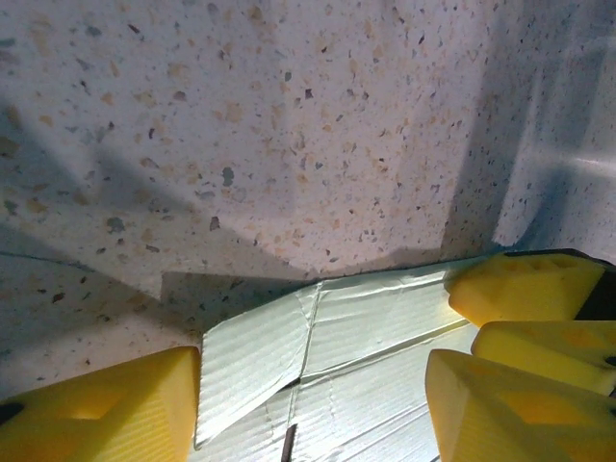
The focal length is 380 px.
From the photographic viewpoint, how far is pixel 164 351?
0.280 feet

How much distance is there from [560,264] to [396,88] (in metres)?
0.121

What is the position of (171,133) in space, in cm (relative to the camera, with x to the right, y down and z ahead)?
(-2.9, -2.1, 7.9)

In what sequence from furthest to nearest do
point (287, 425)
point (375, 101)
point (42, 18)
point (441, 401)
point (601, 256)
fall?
point (601, 256)
point (287, 425)
point (375, 101)
point (441, 401)
point (42, 18)

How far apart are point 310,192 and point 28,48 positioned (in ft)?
0.223

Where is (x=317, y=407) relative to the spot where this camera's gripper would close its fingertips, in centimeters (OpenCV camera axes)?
(0.2, 3.3, 4.8)

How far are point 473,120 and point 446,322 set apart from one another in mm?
97

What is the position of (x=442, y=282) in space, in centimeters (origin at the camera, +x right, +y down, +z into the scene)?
(6.1, 2.3, 16.9)

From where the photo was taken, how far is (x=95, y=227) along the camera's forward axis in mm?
76

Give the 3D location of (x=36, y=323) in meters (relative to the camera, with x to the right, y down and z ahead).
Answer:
(-0.055, 0.019, 0.075)

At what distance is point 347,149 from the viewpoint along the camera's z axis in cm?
11.0

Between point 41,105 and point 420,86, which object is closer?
point 41,105

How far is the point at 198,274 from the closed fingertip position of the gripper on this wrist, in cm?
3.7

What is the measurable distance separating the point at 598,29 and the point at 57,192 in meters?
0.241

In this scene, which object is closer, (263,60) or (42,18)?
(42,18)

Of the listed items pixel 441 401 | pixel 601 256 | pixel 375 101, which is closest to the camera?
pixel 441 401

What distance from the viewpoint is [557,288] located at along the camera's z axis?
0.531ft

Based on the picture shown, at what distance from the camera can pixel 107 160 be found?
7.3 centimetres

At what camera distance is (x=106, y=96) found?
0.070m

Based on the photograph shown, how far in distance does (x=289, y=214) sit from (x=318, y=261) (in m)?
0.021

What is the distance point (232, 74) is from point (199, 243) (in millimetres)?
40

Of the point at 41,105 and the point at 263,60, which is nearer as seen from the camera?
the point at 41,105

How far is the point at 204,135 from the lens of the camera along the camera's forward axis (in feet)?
0.273

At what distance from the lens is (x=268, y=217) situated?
3.96 inches

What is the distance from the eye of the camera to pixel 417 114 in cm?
12.3

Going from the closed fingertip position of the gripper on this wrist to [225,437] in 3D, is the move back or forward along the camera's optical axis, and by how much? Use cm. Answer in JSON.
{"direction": "forward", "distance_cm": 2.2}

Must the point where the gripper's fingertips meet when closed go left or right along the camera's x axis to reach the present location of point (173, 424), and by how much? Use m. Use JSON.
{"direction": "left", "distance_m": 0.029}
